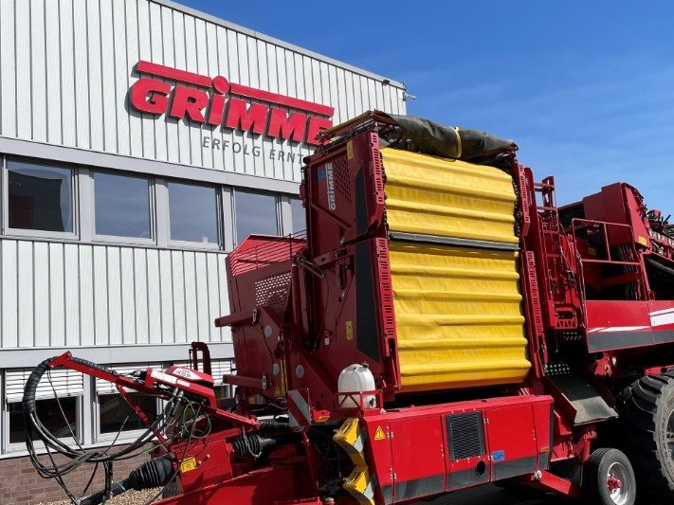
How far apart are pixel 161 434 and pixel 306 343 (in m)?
1.52

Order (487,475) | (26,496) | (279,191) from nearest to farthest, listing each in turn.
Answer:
(487,475) → (26,496) → (279,191)

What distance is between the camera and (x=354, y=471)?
217 inches

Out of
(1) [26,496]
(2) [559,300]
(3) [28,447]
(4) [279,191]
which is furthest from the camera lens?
(4) [279,191]

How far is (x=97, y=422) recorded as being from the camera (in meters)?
11.5

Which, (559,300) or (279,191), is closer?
(559,300)

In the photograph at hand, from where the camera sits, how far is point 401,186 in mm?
6282

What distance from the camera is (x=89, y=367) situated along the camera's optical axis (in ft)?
17.7

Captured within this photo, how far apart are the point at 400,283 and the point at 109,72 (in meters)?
8.36

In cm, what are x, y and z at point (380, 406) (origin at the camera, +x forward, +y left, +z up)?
(579, -34, -120)

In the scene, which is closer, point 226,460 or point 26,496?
point 226,460

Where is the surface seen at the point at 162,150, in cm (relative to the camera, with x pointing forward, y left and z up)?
(1305, 299, 176)

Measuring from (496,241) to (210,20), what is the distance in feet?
29.7

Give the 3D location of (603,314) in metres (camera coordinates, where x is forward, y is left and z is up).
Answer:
(7.68, -2.76, -0.64)

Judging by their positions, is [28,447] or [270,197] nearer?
[28,447]

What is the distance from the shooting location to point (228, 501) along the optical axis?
550 centimetres

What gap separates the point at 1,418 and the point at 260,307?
18.2 feet

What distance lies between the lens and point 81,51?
1225cm

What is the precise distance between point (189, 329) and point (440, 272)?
7.38 meters

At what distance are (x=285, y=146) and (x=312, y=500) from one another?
1015 centimetres

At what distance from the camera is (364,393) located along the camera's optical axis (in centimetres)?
559

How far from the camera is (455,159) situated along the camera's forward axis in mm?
6961

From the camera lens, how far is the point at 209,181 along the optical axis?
533 inches
